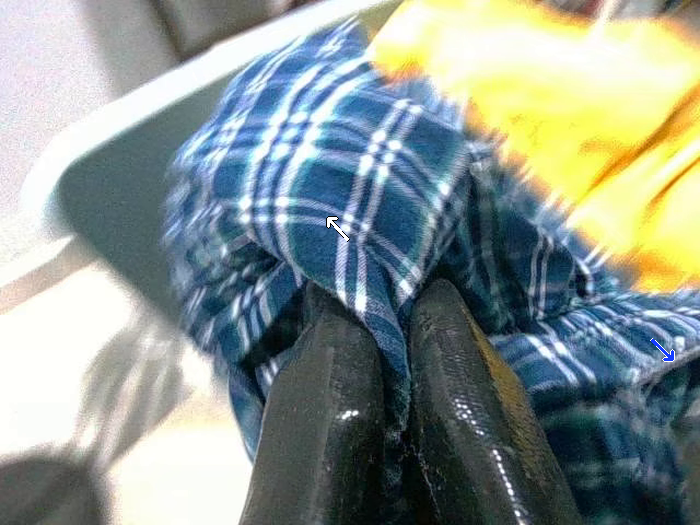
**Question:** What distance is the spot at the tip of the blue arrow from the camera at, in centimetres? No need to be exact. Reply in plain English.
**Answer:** The spot at the tip of the blue arrow sits 9 cm from the camera.

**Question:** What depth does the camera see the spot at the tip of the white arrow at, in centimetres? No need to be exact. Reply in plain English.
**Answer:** Relative to the camera, the spot at the tip of the white arrow sits at a depth of 8 cm.

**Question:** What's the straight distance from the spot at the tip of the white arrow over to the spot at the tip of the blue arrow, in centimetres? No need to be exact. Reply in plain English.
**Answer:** The 3D distance between the spot at the tip of the white arrow and the spot at the tip of the blue arrow comes to 8 cm.

